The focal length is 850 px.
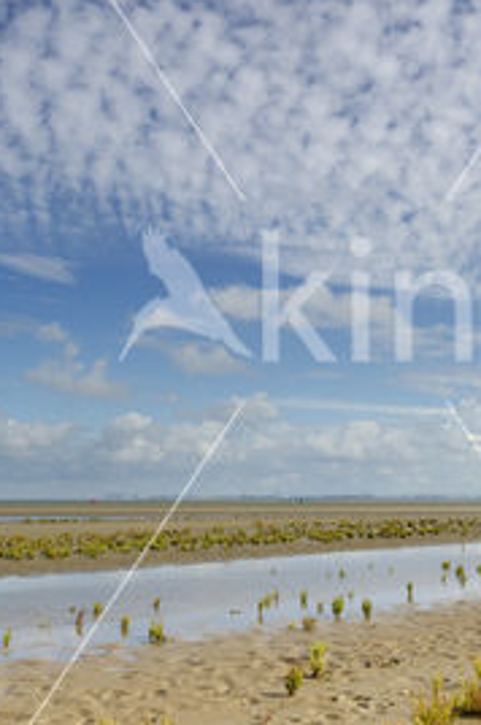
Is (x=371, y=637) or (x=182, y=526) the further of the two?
(x=182, y=526)

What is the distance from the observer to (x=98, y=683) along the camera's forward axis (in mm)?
16747

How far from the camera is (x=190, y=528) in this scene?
226 ft

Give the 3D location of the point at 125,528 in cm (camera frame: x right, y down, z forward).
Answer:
(-867, 1330, 7030)

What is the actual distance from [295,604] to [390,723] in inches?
556

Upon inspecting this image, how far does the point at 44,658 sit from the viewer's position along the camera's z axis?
62.8 ft

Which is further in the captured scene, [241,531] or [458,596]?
[241,531]

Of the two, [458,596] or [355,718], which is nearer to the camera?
[355,718]

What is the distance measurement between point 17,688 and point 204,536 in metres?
40.8

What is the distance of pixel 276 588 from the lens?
3158cm

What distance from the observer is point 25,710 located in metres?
14.8

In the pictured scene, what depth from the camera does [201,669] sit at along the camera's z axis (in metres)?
17.9

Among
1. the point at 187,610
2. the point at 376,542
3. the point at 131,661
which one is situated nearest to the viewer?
the point at 131,661

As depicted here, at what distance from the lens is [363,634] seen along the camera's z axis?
21.9 meters

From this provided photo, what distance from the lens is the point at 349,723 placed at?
13572mm

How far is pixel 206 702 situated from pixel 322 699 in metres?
2.00

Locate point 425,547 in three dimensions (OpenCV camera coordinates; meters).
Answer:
(11.31, 11.33, 51.26)

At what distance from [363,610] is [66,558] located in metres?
21.6

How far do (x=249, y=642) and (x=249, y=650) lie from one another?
1030 millimetres

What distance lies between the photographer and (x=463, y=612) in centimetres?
2560

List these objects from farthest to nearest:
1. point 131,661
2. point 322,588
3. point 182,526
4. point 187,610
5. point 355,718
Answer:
point 182,526 → point 322,588 → point 187,610 → point 131,661 → point 355,718

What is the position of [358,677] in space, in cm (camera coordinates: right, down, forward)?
(235, 614, 1682)

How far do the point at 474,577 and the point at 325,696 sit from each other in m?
21.7
